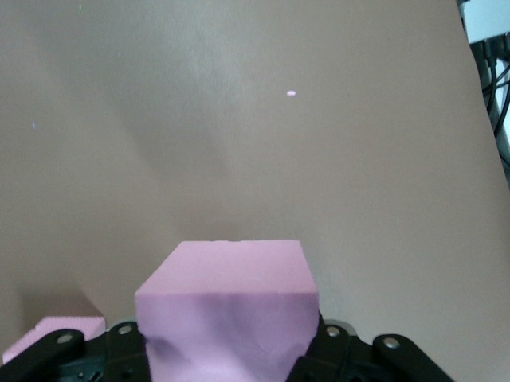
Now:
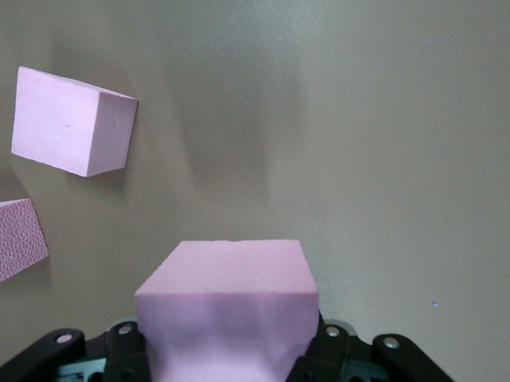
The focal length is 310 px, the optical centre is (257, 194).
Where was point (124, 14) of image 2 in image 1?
[76, 258]
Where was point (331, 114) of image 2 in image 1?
hidden
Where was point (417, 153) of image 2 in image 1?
[335, 294]
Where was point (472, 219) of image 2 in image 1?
[391, 327]
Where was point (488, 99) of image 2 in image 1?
[372, 245]
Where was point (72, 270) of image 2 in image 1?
out of view
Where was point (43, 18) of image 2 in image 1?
[8, 278]
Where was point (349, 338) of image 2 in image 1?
on the gripper
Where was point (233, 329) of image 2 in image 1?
moved
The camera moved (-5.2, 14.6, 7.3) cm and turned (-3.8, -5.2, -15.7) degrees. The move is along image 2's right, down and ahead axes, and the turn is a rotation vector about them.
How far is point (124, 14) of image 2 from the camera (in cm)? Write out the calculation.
In image 1: (76, 258)
Lens distortion: small
With the camera's turn undone = (76, 258) rotated by (3.8, 5.2, 15.7) degrees = (106, 190)
Disparity in y = 190 - 14 = 176 px
Pixels from centre = 190 - 194 = -4 px
Depth = (focal length · move down - pixels from centre · move ahead) / disparity = (310 · 14.6 - (-4) · 7.3) / 176 = (4526 - (-29.2)) / 176 = 4555.2 / 176 = 25.9 cm
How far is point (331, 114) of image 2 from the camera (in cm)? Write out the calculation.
In image 1: hidden, so can't triangulate
Depth by eye ≈ 26.1 cm
